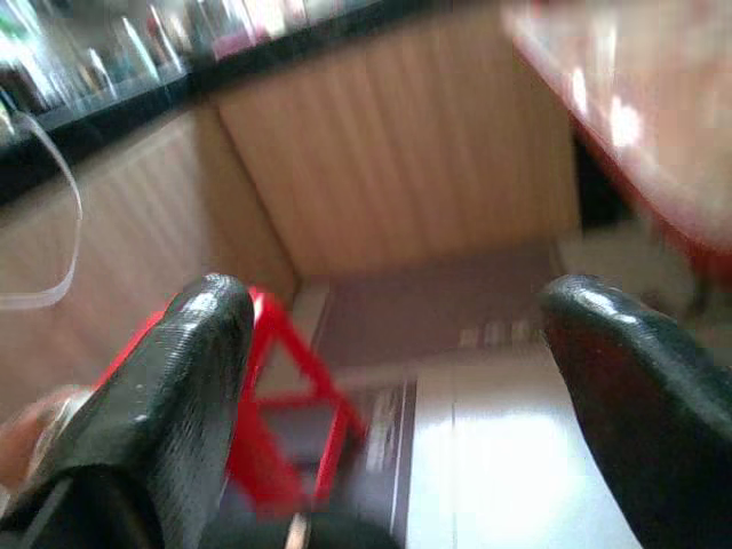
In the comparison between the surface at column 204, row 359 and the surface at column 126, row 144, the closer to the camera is the surface at column 204, row 359.
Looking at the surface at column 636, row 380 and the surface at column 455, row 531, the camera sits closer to the surface at column 636, row 380.
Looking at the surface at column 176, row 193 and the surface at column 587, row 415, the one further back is the surface at column 176, row 193.
